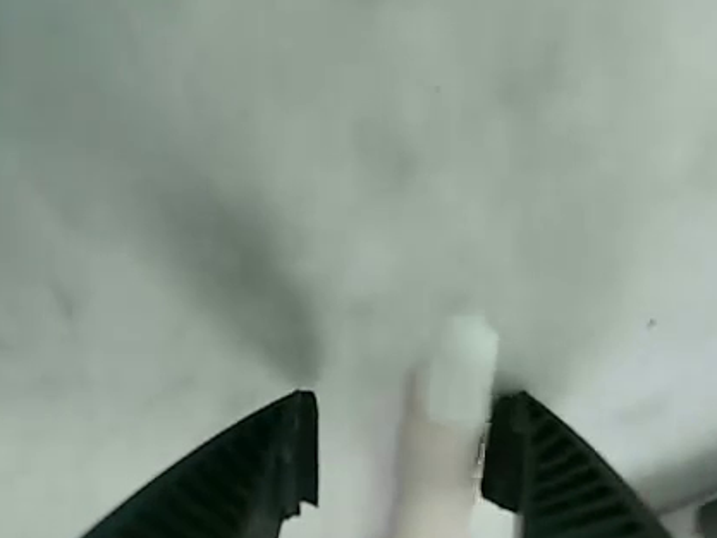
Taking depth into account, what's the distance between the surface at (251, 470) and the surface at (188, 482)? Answer in inches. Answer in a sentence.
The direct distance between the surface at (251, 470) and the surface at (188, 482) works out to 0.4 in.
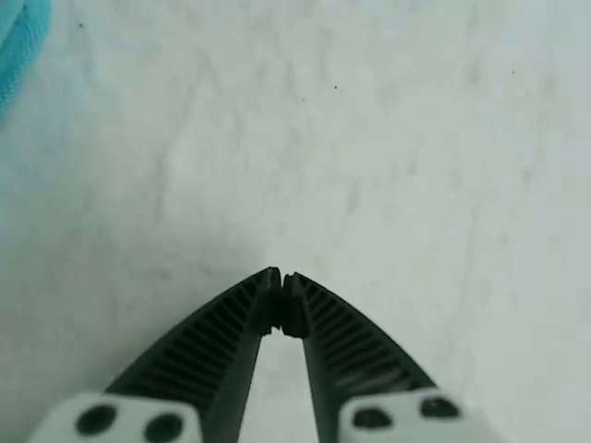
Taking depth into account, what's the distance between the surface at (66, 32) and the surface at (347, 209)? Answer in inches. Answer in a sentence.
The direct distance between the surface at (66, 32) and the surface at (347, 209) works out to 5.1 in.
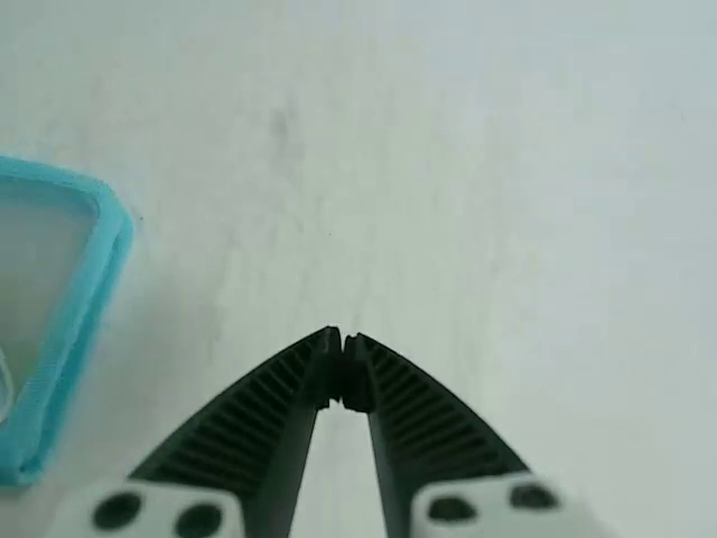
Taking depth into account, what's the distance between the surface at (689, 465) and the surface at (306, 316)? Answer in inches. Answer in a sentence.
The direct distance between the surface at (689, 465) and the surface at (306, 316) works out to 7.7 in.
